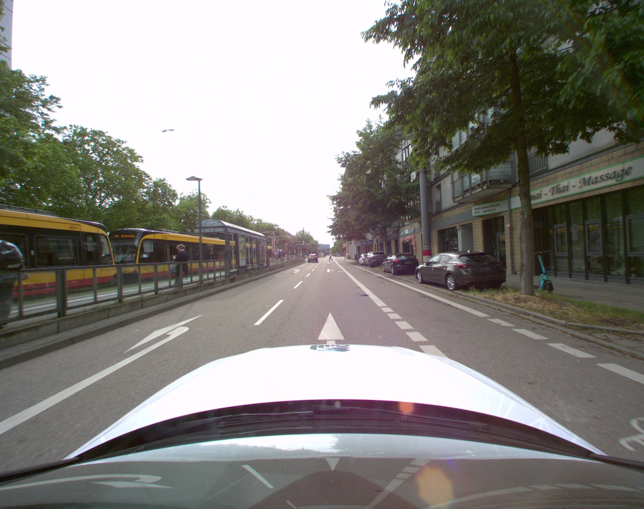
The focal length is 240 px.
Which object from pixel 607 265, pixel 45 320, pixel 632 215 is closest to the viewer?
pixel 45 320

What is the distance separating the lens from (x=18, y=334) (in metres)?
3.93

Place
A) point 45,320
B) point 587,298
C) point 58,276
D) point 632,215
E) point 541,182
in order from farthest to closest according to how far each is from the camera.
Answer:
point 541,182 > point 632,215 > point 587,298 > point 58,276 > point 45,320

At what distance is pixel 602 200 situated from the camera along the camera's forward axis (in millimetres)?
8329

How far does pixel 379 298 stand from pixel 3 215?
13072mm

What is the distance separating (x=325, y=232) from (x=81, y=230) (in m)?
28.6

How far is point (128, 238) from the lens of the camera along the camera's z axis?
47.9 ft

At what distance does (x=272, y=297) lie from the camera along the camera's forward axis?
8403 mm

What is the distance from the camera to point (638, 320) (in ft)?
13.9

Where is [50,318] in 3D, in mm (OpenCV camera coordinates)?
(-5046, 1189, 4401)

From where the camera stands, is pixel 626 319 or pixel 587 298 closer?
pixel 626 319

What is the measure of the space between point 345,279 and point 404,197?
9.15 meters

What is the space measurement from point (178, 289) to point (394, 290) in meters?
7.86

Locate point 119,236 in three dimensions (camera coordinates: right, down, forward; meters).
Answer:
(-12.62, -0.98, 14.66)

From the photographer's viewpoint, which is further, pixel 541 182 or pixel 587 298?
pixel 541 182

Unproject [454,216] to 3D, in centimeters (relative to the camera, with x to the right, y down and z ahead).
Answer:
(910, -260, 1720)

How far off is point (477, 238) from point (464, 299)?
9.20m

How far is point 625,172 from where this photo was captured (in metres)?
7.27

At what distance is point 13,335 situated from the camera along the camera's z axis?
387 centimetres

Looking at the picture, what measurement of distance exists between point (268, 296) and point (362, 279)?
278 inches

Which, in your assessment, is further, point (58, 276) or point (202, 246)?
point (202, 246)

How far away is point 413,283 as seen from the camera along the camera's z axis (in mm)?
11475

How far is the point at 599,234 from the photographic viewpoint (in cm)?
846
